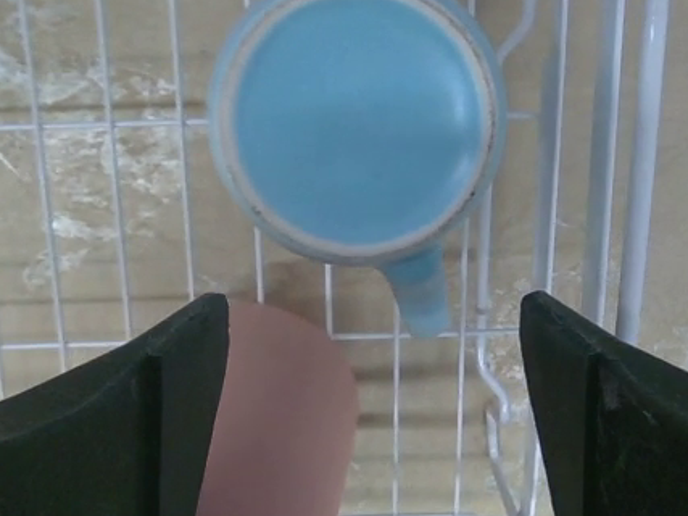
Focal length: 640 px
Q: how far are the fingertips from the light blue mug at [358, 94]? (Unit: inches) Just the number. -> 2.0
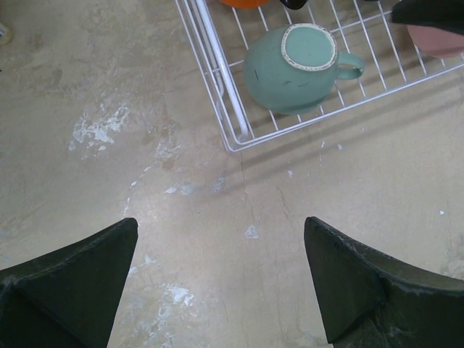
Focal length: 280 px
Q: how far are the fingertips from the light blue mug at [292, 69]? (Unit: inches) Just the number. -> 6.0
